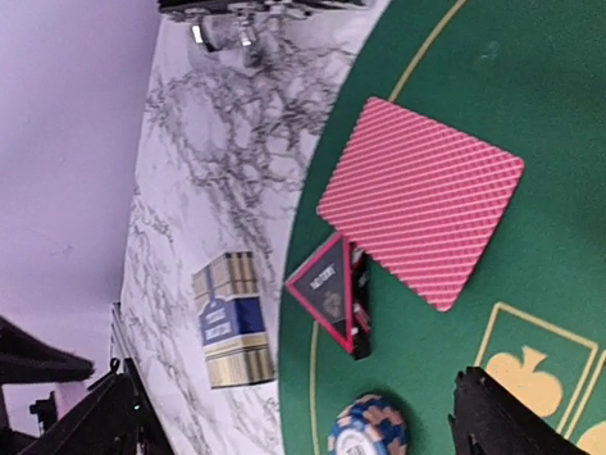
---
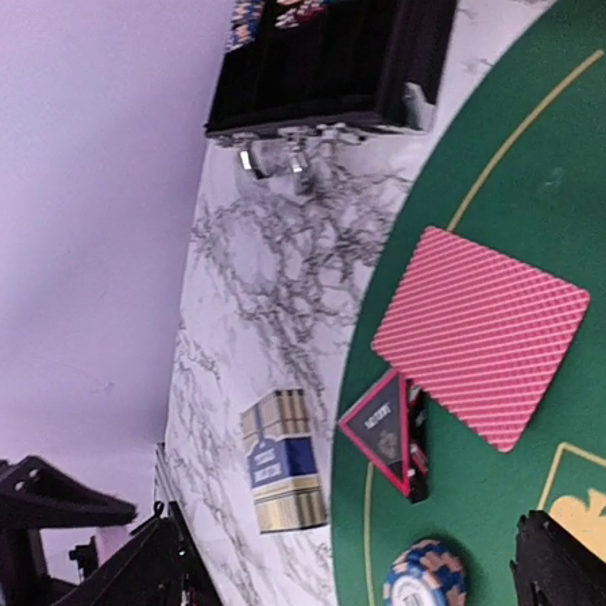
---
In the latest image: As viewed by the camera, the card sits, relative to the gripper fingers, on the right.
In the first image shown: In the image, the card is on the right.
